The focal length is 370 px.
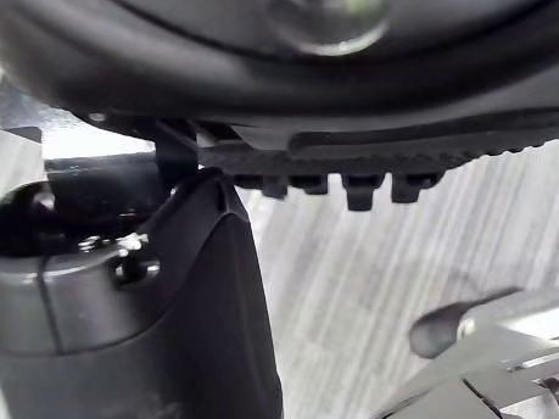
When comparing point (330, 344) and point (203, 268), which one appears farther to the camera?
point (330, 344)

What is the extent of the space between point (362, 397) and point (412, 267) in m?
0.212

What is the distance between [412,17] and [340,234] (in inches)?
21.81

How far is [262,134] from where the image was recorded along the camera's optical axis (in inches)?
2.63

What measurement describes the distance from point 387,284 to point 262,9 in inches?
22.06

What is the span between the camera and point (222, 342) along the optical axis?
0.065 m

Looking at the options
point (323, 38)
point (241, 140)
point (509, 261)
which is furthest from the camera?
point (509, 261)

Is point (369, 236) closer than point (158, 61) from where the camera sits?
No

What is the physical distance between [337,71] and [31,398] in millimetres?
61

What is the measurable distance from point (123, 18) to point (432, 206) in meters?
0.581

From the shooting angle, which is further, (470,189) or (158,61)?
(470,189)

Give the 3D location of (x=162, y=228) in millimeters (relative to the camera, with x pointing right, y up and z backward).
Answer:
(-16, -3, -53)

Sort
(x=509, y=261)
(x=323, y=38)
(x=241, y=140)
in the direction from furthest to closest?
1. (x=509, y=261)
2. (x=241, y=140)
3. (x=323, y=38)

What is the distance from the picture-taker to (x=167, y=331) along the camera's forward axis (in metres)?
0.052

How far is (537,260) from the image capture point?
523mm

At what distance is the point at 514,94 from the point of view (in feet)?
0.187

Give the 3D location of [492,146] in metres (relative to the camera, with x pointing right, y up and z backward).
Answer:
(0.044, 0.013, -0.073)

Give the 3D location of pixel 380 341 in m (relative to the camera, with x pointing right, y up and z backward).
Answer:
(0.155, -0.203, -0.552)

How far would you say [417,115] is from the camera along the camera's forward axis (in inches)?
2.27

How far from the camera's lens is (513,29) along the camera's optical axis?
50 millimetres

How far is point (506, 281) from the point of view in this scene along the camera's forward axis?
0.526 metres

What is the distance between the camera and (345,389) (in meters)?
0.554

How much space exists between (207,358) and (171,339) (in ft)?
0.033
